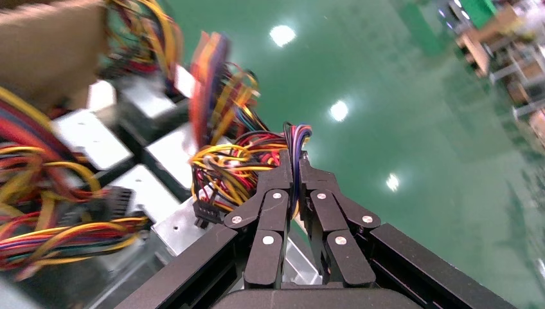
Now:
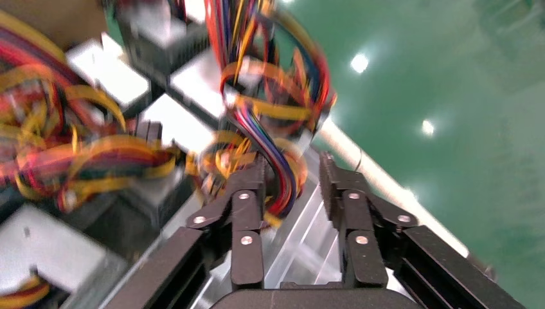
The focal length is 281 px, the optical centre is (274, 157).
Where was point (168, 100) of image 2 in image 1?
[142, 171]
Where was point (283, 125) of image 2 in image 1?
hidden
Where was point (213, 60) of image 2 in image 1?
[191, 136]
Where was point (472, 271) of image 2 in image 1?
on the gripper
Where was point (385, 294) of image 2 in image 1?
on the gripper
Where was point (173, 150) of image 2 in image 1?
[140, 218]
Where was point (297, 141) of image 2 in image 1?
hidden
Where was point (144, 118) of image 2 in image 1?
[118, 185]
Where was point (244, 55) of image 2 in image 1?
[220, 137]
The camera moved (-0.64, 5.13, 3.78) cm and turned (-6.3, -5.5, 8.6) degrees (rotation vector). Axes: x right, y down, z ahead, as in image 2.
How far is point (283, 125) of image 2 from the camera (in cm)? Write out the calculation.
Same point in image 1: hidden, so can't triangulate
Depth by eye ≈ 28.4 cm
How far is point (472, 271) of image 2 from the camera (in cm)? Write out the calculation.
Same point in image 1: it moves with the camera, so can't triangulate
Depth by eye ≈ 7.9 cm
